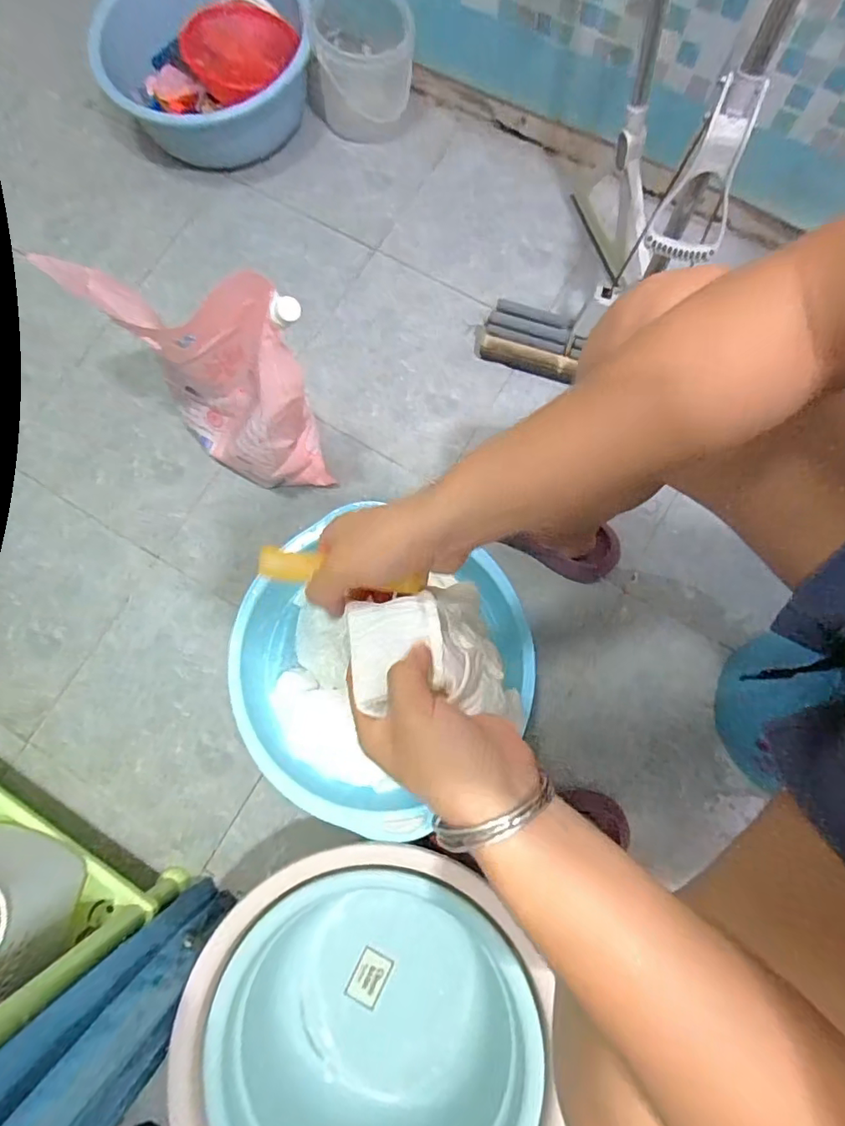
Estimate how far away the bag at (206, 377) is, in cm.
66.2
